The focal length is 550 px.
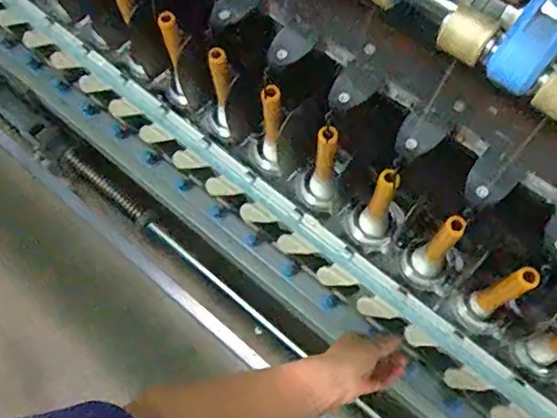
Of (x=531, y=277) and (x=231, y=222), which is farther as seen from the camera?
(x=231, y=222)

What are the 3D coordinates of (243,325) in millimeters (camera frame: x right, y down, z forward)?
(-96, 316, 1485)

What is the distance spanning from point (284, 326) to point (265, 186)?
893mm

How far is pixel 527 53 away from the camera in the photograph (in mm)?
322

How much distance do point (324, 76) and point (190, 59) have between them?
15.7cm

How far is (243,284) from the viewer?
1434mm

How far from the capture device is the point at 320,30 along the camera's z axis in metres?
0.489

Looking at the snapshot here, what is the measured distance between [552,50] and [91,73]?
716 millimetres

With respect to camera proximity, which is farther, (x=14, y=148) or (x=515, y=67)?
(x=14, y=148)

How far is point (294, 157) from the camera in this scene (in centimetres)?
60.1

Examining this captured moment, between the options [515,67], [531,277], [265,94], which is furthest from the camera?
[265,94]

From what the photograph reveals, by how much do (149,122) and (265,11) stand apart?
387mm

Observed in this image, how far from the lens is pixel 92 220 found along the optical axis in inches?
60.16

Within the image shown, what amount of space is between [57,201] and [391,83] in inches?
49.57

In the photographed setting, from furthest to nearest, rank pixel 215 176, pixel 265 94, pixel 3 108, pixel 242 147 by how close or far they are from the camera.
pixel 3 108, pixel 215 176, pixel 242 147, pixel 265 94

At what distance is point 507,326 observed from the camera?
0.553 meters

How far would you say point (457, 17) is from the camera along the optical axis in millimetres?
333

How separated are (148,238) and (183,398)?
100.1 centimetres

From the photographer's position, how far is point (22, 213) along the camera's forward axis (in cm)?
157.0

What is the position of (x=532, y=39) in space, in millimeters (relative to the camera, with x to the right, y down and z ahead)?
(148, -99, 319)

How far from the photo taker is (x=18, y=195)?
1.537 metres

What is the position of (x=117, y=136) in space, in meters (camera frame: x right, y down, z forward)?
(-0.263, -0.118, 0.893)
